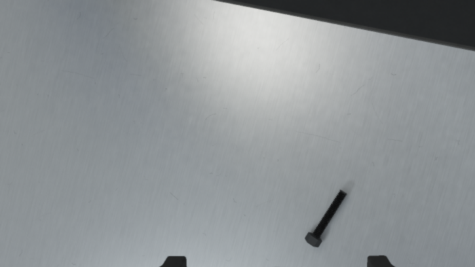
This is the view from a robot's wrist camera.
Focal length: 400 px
How far ahead along the tool axis is the bolt at pixel column 325, row 220 from the TCP (inches)? Digits only.
Answer: 8.0
lateral offset of the bolt at pixel column 325, row 220 from the gripper fingers (inches)?
Answer: right 1.6
Should the hand be moved left or right to match up with the spot at column 67, row 191?
Answer: left
